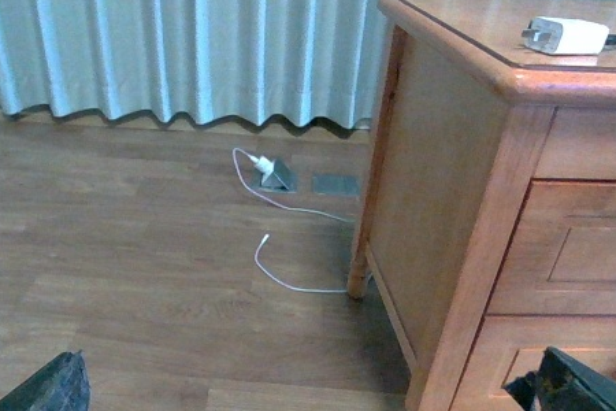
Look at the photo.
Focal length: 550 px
Prompt: the small white rectangular charger, width
No need to be exact.
Response: 3 centimeters.

Prompt: How long is the small white rectangular charger in actual size? No need to be exact.
Response: 6 centimeters.

Prompt: From where this photo was taken, how far away is the small white rectangular charger? No need to be exact.
Response: 42 centimeters.

